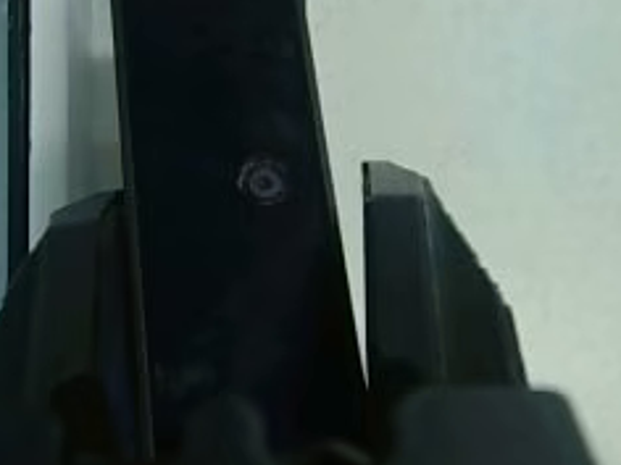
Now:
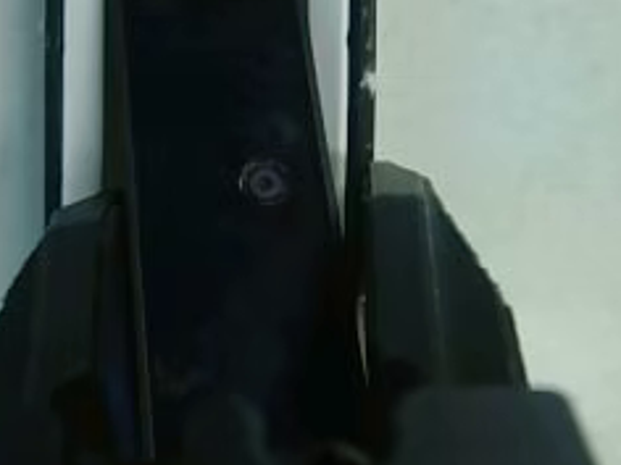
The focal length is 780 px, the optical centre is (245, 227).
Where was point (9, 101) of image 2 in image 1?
out of view
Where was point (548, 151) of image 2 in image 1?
[468, 131]
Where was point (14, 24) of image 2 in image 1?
out of view
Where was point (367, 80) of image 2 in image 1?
hidden
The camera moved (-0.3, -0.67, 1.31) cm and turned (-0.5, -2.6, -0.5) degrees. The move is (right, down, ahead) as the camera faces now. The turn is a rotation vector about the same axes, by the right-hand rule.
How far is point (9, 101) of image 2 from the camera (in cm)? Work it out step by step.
Same point in image 1: out of view, so can't triangulate
Depth by eye ≈ 14.1 cm
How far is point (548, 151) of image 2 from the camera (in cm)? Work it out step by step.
Same point in image 1: (468, 131)
Lens distortion: small
Without the rotation = (468, 131) rotated by (0.5, 2.6, 0.5) degrees = (508, 125)
Disparity in x = 508 − 548 = -40 px
Pixels from centre = 508 − 245 = 263 px
Depth = (focal length × move right − pixels from centre × move ahead) ÷ disparity = (780 × (-0.3) − 263 × 1.31) ÷ (-40) = (-234 − 344.53) ÷ (-40) = -578.53 ÷ (-40) = 14.5 cm
